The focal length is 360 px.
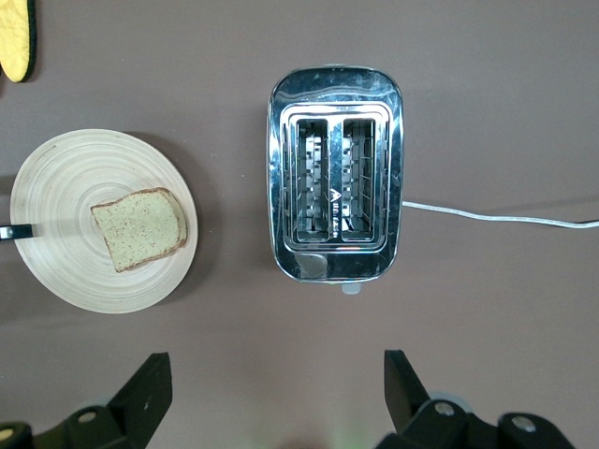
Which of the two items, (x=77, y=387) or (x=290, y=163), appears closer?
(x=290, y=163)

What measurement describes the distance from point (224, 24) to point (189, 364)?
0.576 m

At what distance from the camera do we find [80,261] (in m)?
0.607

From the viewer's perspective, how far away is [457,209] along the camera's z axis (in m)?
0.588

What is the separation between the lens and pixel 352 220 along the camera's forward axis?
49.3cm

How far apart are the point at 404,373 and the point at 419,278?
514 mm

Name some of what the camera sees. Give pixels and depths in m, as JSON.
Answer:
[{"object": "toast", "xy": [140, 227], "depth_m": 0.576}, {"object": "plate", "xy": [55, 187], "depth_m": 0.580}]

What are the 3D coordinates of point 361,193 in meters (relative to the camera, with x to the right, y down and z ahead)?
(0.079, -0.043, 0.480)

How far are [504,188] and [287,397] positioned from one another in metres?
0.520

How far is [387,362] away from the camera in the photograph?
0.513 feet

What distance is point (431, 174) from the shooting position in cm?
57.9

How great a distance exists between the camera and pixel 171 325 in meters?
0.644

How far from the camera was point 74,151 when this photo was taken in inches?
22.01

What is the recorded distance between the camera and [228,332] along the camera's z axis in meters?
0.642

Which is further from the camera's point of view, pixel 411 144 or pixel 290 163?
pixel 411 144

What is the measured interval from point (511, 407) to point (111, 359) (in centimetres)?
73.5

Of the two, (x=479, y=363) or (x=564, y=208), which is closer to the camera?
(x=564, y=208)

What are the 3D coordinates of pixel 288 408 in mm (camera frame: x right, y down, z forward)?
(-24, 337, 666)
